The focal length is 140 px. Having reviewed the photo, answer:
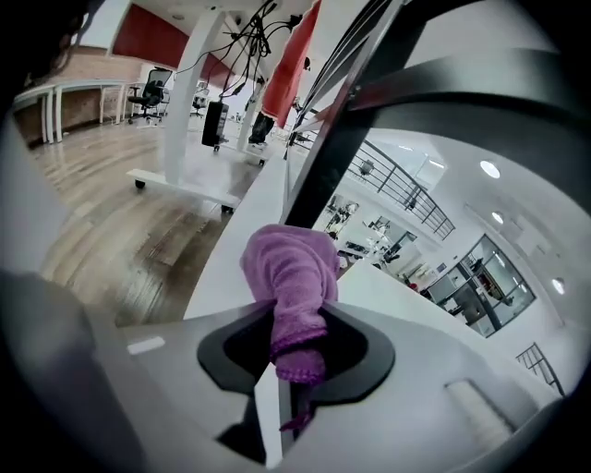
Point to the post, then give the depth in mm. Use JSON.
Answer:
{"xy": [338, 152], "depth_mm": 133}

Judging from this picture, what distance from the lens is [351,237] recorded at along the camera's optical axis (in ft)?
14.008

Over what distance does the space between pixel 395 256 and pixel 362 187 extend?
5698mm

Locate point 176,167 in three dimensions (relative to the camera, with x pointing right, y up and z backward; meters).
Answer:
(-0.450, 0.233, -0.387)

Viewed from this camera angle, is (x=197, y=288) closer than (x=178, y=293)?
Yes

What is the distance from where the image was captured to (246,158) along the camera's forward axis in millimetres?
1269

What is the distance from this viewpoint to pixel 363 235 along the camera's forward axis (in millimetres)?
4285

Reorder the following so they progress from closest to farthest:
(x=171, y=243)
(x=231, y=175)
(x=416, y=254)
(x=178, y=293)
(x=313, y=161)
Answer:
(x=313, y=161) < (x=178, y=293) < (x=171, y=243) < (x=231, y=175) < (x=416, y=254)

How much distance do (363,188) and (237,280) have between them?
10.868 feet

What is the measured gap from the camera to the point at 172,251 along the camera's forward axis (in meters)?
0.330

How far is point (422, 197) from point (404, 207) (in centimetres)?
80.7

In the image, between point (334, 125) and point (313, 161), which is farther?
point (313, 161)

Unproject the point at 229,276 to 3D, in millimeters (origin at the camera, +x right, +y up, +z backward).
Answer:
(-146, -95, -265)

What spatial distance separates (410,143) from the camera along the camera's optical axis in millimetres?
4146

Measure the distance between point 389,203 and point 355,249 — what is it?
1.980 meters

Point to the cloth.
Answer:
[291,278]

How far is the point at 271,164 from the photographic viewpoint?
103.9cm

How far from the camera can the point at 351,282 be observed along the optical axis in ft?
6.642

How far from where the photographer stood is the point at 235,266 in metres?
0.288
